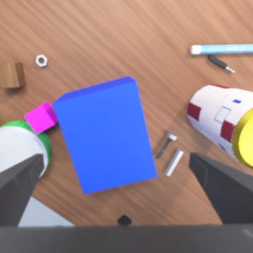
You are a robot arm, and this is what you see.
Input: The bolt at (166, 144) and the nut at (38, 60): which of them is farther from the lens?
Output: The bolt.
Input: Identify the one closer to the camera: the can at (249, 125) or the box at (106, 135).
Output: The can.
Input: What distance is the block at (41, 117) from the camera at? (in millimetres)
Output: About 270 mm.
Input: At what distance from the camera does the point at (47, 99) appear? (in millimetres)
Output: About 292 mm.
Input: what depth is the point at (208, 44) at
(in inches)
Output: About 11 in.
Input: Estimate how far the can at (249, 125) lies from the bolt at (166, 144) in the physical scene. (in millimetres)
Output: About 133 mm.
